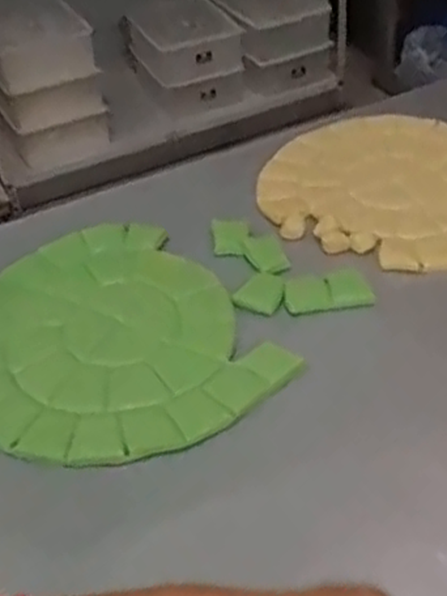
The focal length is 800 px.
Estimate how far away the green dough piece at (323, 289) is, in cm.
79.5
